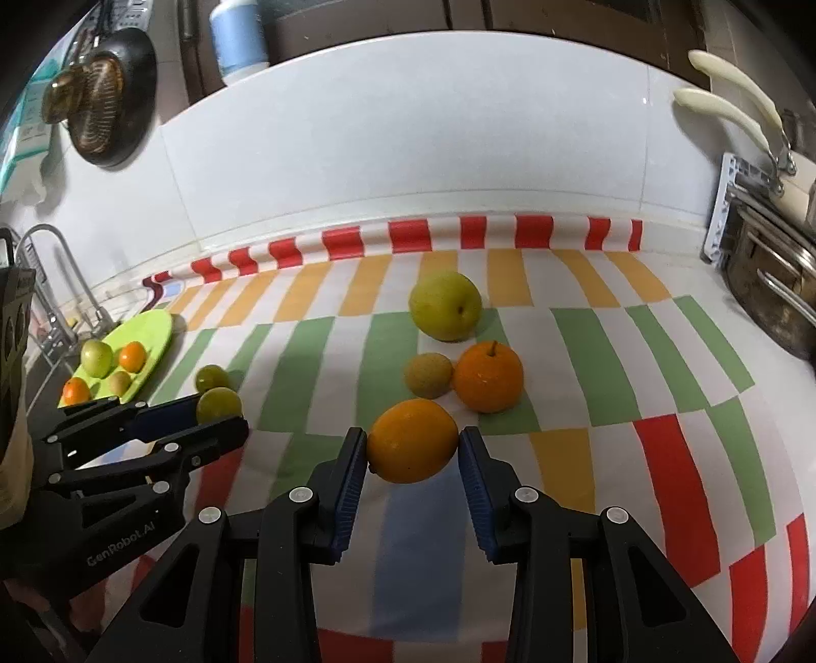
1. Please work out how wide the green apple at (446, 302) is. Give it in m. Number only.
0.049
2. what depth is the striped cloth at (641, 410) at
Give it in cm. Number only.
15.8
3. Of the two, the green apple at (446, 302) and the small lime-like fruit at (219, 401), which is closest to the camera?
small lime-like fruit
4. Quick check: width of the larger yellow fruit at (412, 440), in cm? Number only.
3.6
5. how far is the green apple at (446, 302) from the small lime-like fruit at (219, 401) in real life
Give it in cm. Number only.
15.0
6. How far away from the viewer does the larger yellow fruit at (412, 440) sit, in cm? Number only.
11.0
